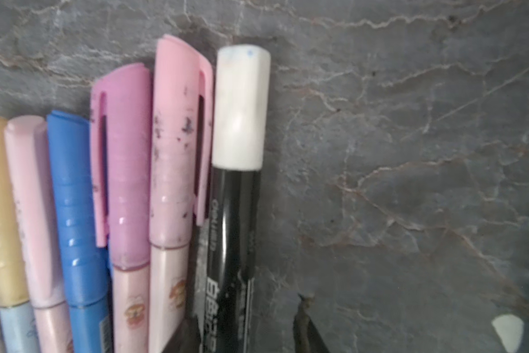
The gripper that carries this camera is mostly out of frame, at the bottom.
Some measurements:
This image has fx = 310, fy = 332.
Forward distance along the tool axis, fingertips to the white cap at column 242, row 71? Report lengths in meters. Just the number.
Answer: 0.022
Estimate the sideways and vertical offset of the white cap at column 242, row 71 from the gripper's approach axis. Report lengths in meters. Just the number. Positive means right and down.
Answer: (0.001, -0.071)
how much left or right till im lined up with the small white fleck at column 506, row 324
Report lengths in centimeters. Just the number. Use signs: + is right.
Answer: 8.3
